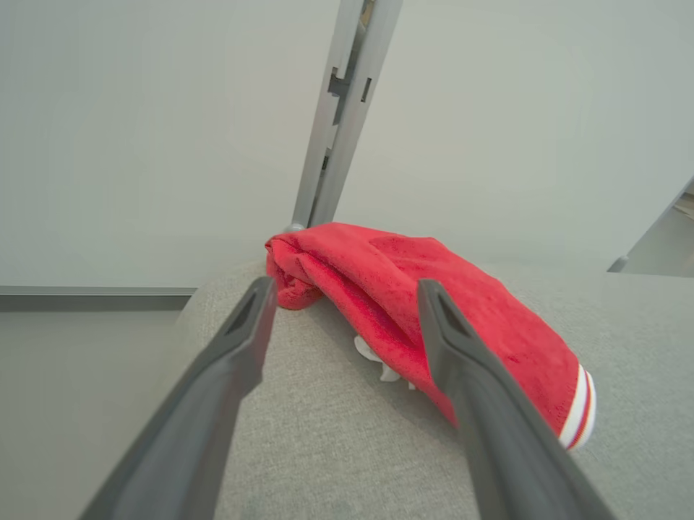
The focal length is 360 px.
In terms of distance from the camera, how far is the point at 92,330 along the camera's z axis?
60.8cm

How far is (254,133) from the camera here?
524mm

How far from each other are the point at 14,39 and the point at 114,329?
1.498 feet

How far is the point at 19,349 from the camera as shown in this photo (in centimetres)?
54.1

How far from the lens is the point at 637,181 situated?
0.834 metres

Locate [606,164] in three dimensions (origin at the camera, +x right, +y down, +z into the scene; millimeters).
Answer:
(560, -206, 771)

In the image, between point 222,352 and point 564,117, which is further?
point 564,117

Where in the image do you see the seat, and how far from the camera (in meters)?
(340,434), 0.219 meters

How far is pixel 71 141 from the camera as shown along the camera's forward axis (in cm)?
45.1

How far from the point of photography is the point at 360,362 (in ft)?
0.866

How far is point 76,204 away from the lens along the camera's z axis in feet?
1.639

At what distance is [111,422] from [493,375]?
1.984 feet

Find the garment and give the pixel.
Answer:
(486, 325)

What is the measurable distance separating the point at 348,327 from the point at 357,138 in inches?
15.17

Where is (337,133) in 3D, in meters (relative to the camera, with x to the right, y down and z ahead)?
(-0.014, -0.203, 0.568)

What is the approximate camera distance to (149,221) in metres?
0.552

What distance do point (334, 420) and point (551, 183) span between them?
740 millimetres

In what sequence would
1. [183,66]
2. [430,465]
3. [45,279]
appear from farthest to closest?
1. [45,279]
2. [183,66]
3. [430,465]

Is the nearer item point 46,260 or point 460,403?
point 460,403
